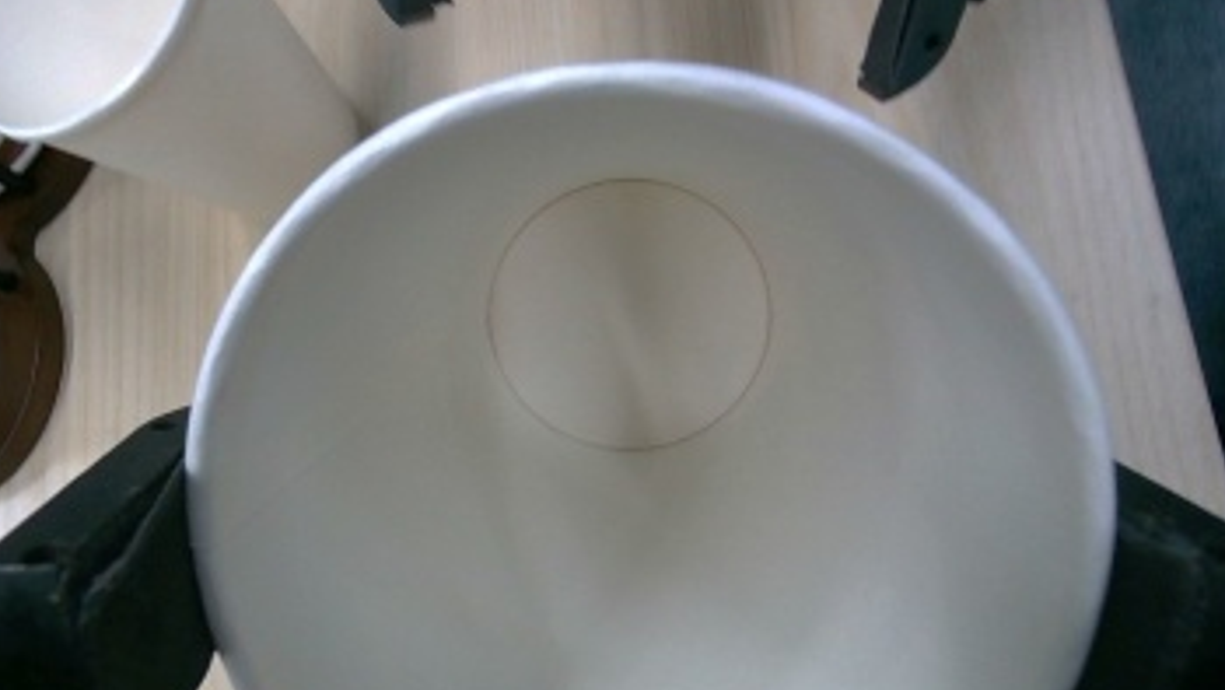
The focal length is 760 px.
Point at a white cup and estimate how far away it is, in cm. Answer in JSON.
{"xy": [656, 506], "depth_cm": 12.3}
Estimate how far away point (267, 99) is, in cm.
20.4
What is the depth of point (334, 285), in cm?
7.5
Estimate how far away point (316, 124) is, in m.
0.23
